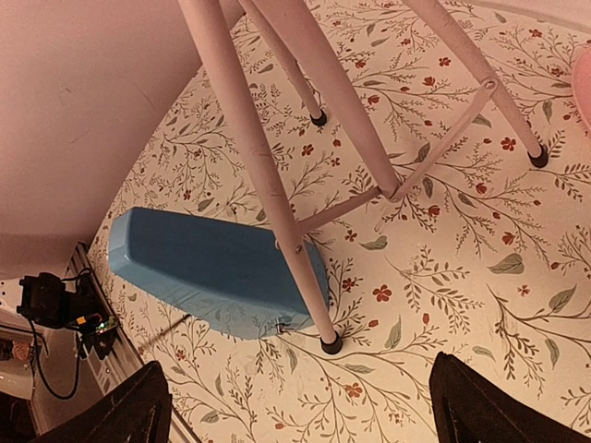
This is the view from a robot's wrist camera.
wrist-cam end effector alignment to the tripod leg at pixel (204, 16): 1.3 inches left, 4.4 inches up
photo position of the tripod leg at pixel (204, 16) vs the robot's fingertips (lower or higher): higher
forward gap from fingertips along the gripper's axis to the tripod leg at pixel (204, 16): 1.9 inches
